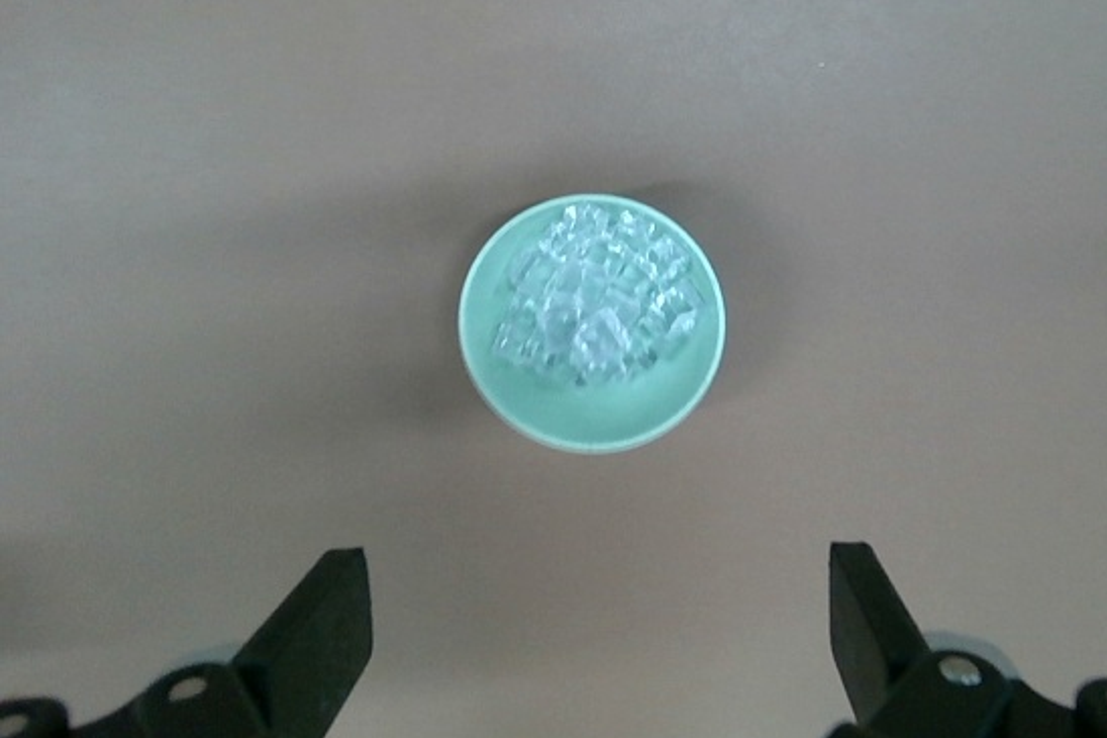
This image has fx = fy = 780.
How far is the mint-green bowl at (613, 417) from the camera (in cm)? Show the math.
True span: about 13.2 cm
Opposite edges: (459, 323), (724, 323)
Span in the image = 724 - 459 = 265 px
Depth = focal length * true span / span in the image = 780 * 13.2 / 265 = 38.9 cm
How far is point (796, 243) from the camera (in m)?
0.43
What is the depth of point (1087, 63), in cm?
41.5
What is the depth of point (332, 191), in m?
0.43
